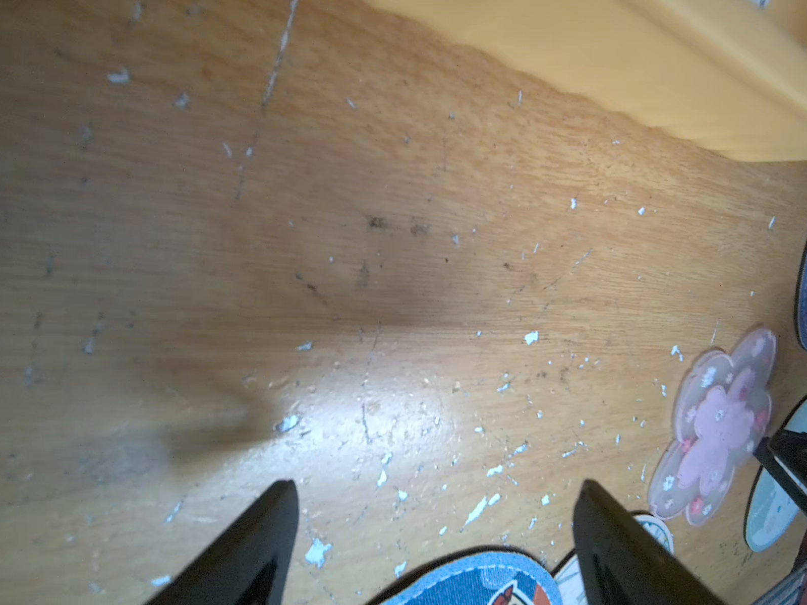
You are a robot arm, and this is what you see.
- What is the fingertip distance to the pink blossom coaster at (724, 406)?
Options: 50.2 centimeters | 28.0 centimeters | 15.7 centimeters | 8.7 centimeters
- 28.0 centimeters
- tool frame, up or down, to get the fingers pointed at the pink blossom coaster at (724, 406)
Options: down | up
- down
